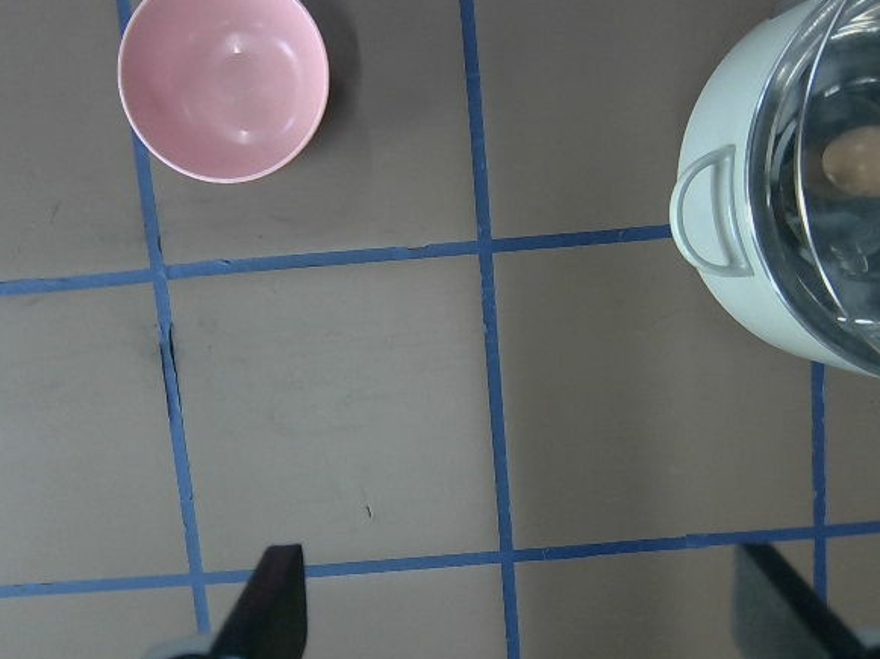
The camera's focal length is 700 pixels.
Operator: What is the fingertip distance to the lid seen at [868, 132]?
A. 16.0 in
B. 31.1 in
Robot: A
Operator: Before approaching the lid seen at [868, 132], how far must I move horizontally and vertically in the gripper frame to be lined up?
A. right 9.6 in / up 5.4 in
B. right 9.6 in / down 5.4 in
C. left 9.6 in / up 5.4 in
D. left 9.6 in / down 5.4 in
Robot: A
